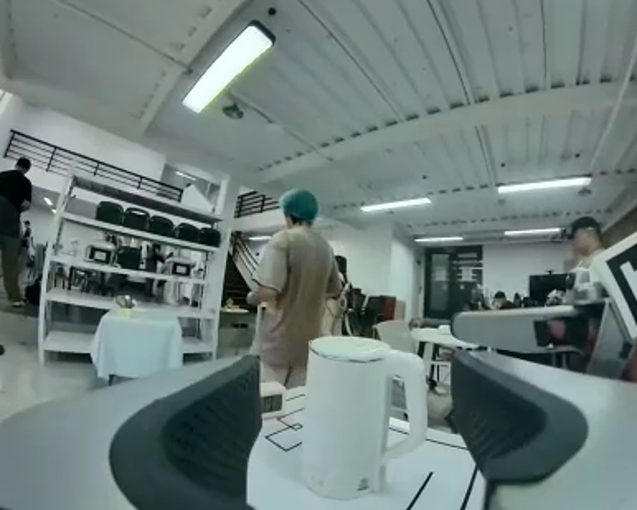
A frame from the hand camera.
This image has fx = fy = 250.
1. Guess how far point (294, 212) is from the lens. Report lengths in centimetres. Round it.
Somewhere near 132 cm.
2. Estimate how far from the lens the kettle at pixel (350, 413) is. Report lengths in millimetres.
Somewhere near 311 mm.
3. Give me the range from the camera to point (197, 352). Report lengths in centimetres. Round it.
I'd estimate 293 cm.
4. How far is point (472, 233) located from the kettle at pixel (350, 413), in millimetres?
Just about 5232 mm.
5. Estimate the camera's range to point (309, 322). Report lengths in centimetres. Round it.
Point (309, 322) sits about 124 cm away.
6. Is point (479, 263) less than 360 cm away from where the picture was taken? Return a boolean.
False
